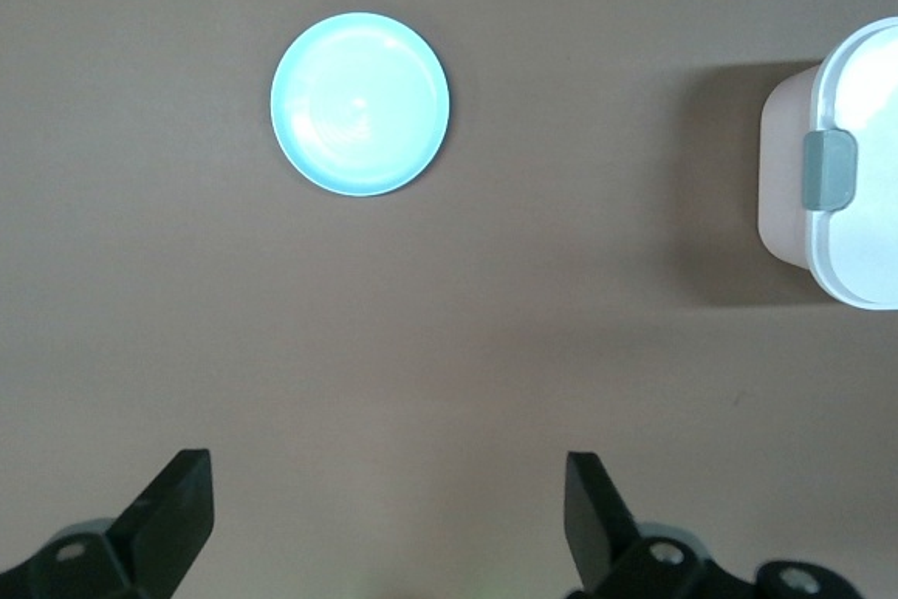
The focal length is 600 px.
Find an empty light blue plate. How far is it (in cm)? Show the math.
Position in the image: (358, 102)
Edges: (359, 13), (359, 195)
Size in the image = 195 - 13 = 182 px
Actual size ≈ 18.6 cm
Distance = focal length · actual size / size in the image = 600 · 18.6 / 182 = 61.3 cm
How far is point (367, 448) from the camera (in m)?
0.69
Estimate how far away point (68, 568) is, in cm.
9.9
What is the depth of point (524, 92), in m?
0.63
